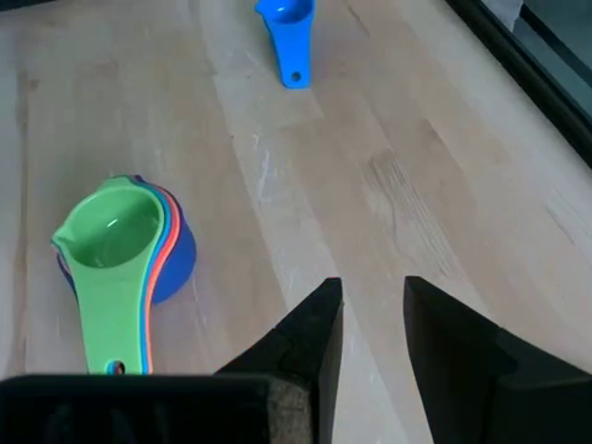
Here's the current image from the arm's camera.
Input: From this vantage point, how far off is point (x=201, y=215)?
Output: 13.9 inches
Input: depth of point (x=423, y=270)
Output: 12.1 inches
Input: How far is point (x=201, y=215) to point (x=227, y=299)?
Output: 3.2 inches
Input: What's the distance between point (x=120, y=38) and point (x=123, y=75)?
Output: 2.7 inches
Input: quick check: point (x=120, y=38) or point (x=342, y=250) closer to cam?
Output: Point (x=342, y=250)
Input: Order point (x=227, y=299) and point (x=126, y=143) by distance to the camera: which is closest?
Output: Point (x=227, y=299)
